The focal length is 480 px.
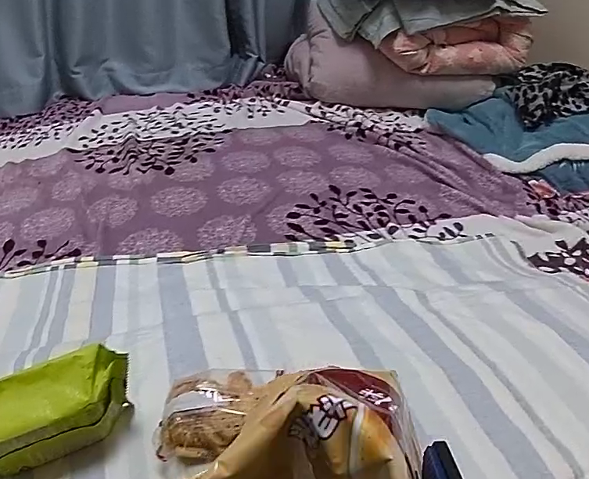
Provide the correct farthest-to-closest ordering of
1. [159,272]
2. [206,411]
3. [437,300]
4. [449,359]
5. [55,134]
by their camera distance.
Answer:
[55,134], [159,272], [437,300], [449,359], [206,411]

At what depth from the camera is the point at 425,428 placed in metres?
0.339

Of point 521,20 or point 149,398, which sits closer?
point 149,398

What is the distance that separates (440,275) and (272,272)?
233 millimetres

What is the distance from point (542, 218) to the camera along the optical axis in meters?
0.866

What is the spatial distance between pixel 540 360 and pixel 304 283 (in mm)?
314

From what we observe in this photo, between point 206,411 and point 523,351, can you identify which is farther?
point 523,351

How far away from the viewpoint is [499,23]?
47.99 inches

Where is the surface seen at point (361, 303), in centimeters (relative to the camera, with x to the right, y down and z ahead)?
(7.2, 6.8, 51.1)

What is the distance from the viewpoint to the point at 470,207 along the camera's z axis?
88.7 cm

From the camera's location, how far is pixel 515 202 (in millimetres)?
932

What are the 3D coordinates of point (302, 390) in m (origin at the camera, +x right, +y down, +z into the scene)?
(0.001, 0.028, 0.088)

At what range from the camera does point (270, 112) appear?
123.0cm

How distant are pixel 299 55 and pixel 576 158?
841mm

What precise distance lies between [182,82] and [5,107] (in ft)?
1.747

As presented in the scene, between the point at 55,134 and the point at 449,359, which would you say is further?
the point at 55,134

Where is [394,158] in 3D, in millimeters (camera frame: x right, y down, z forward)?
(217, -184, 1046)

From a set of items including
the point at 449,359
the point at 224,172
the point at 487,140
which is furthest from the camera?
the point at 487,140

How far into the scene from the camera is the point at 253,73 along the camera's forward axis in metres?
1.421

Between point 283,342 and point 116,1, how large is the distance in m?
1.221

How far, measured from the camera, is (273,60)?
149.8 centimetres

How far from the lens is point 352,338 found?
0.442m

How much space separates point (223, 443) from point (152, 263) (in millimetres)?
385
